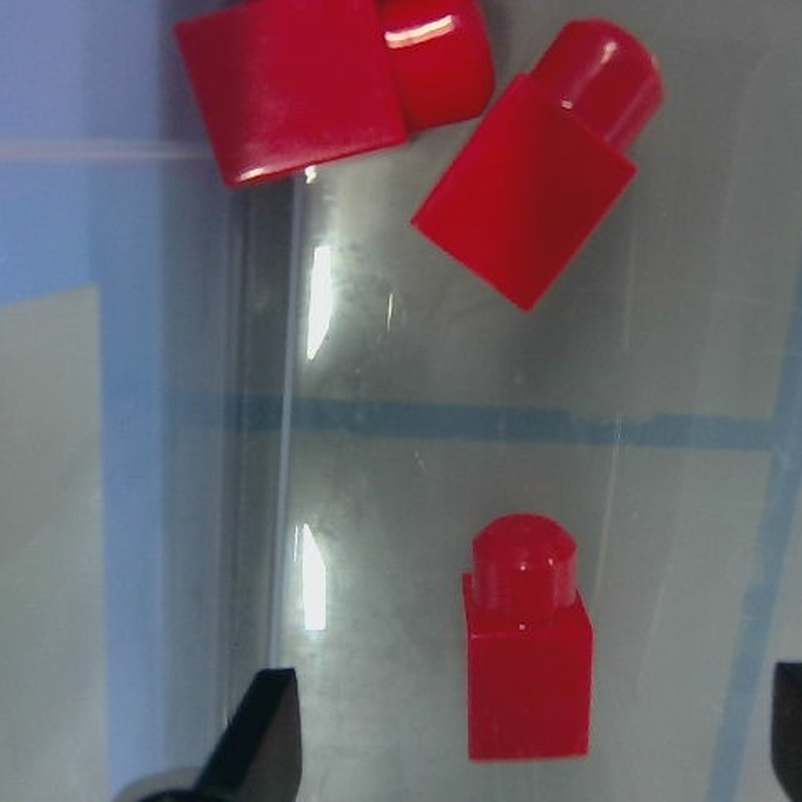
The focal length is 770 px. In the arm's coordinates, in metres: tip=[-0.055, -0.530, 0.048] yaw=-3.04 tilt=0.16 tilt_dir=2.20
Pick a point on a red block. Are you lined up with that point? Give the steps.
Red block: at (527, 619)
Going straight down, the gripper lands at: (512, 610)
Error right in the picture ≈ 0.004 m
Error up in the picture ≈ -0.002 m
Picture right, in the arm's axes = (cos(yaw), sin(yaw)) = (cos(-3.04), sin(-3.04)) = (-0.995, -0.101)
Picture up, in the arm's axes = (-sin(yaw), cos(yaw)) = (0.101, -0.995)
Move = error right × picture right + error up × picture up = 0.004 × (-0.995, -0.101) + (-0.002) × (0.101, -0.995) = (-0.004, 0.002) m
New position = tip + move = (-0.055, -0.530) + (-0.004, 0.002) = (-0.059, -0.528) m
Length of the move = √((-0.004)² + 0.002²) = 0.004 m
Lined up (within 0.02 m)? 0.004 < 0.02, so yes
